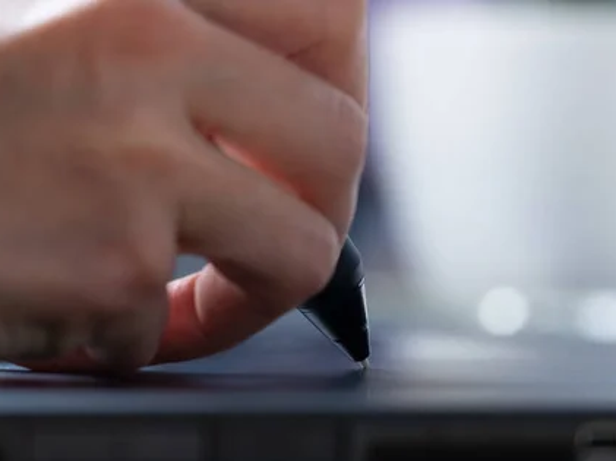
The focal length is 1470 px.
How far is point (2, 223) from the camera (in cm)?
26.9
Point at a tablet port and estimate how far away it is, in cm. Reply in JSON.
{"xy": [605, 451], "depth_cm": 26.0}
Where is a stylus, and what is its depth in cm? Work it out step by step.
Position in the image: (344, 306)
Edges: (346, 239), (353, 360)
Apparent size = √((353 - 346)² + (360 - 239)²) = 121 px
Actual size ≈ 2.6 cm
Distance = focal length × actual size / apparent size = 1470 × 2.6 / 121 = 31.6 cm
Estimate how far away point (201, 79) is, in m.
0.276
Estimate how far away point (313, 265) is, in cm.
29.6
